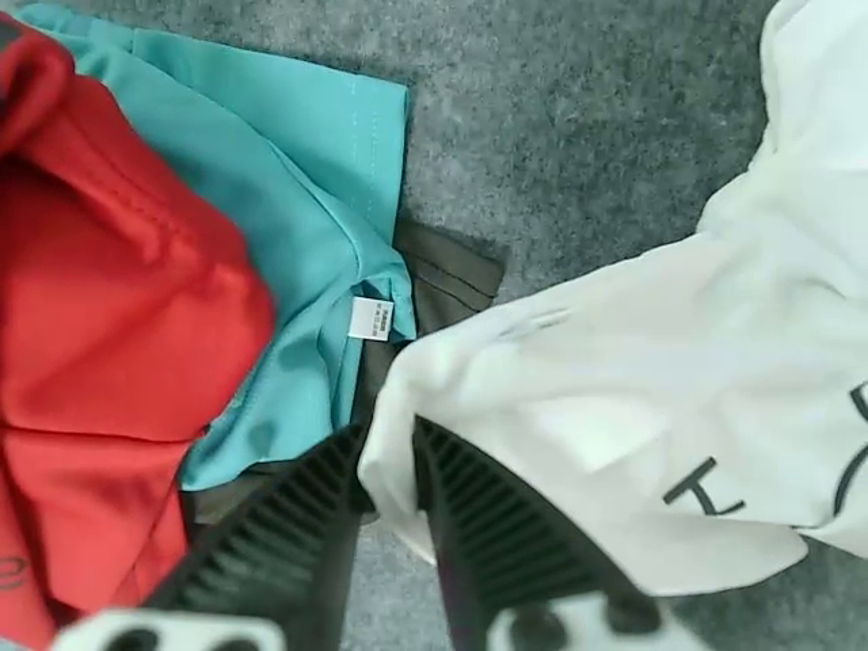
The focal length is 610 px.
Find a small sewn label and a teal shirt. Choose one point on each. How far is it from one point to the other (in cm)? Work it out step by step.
Small sewn label: at (372, 315), depth ≈ 20.0 cm
Teal shirt: at (290, 143), depth ≈ 20.6 cm
Gap across the image ≈ 6.4 cm
Depth gap = 20.6 - 20.0 = 0.6 cm
Straight-line distance = √(gap across the image² + depth gap²) = √(6.4² + 0.6²) = 6.4 cm
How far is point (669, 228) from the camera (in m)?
0.21
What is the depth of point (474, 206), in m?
0.21
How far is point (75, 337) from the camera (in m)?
0.14
